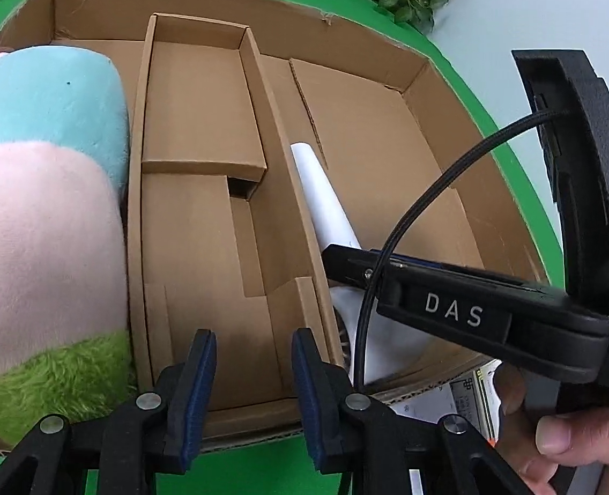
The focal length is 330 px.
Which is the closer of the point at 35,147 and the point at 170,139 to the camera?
the point at 35,147

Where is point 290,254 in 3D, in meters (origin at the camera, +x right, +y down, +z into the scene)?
(-0.007, 0.004, 0.172)

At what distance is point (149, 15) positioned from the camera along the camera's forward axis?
25.3 centimetres

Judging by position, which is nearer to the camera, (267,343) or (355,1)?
(267,343)

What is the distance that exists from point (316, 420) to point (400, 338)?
0.102m

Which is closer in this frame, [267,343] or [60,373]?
[60,373]

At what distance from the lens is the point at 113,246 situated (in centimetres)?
10.2

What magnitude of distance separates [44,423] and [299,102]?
337 millimetres

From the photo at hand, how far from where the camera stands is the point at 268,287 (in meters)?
0.187

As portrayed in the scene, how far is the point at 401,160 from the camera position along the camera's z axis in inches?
13.74

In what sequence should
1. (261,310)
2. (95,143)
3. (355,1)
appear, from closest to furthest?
(95,143) < (261,310) < (355,1)

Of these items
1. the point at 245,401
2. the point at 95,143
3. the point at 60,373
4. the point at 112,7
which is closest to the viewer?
the point at 60,373

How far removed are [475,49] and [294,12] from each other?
0.691 meters

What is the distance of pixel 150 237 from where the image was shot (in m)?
0.149

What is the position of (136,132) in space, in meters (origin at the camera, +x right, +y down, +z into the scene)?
(-0.082, -0.059, 0.142)

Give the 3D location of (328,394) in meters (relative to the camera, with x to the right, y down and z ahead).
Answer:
(0.008, 0.039, 0.082)

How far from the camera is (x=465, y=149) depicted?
0.350 meters

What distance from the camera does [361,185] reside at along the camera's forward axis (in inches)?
11.75

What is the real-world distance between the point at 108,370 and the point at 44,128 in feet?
0.290

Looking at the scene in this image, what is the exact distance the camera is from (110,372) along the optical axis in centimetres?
8.5

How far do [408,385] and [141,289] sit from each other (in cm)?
15.0

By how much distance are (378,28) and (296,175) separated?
67.5 centimetres

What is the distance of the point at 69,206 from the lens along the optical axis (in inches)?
3.33
